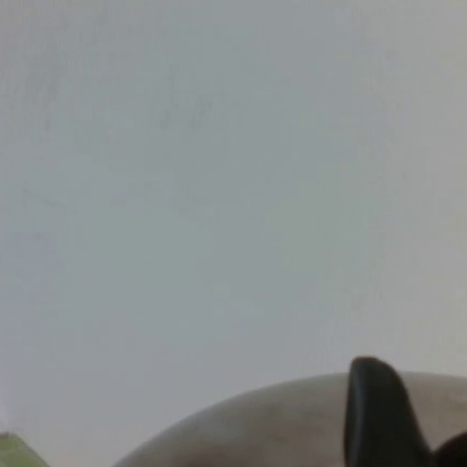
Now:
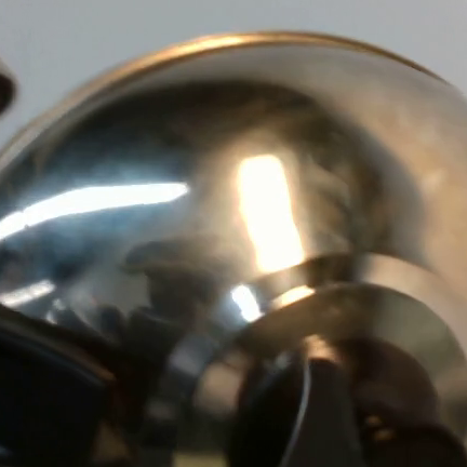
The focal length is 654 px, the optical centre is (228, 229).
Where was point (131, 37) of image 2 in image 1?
[221, 36]
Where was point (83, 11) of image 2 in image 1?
out of view
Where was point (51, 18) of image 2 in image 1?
out of view
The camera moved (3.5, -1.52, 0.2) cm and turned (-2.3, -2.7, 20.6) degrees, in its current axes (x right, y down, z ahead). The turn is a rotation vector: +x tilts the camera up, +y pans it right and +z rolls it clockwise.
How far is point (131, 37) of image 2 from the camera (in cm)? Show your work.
Match in image 1: (221, 36)
Lens distortion: small
With the camera's turn undone = (221, 36) rotated by (2.3, 2.7, -20.6) degrees = (178, 18)
Parallax in x = 178 - 131 = 47 px
Pixels from centre = 178 - 228 = -50 px
Depth = (focal length * move right - pixels from centre * move ahead) / parallax = (654 * 3.5 - (-50) * 0.2) / 47 = (2289 - (-10)) / 47 = 2299 / 47 = 48.9 cm
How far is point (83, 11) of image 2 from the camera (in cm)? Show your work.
Match in image 1: out of view, so can't triangulate
Estimated depth ≈ 50.8 cm
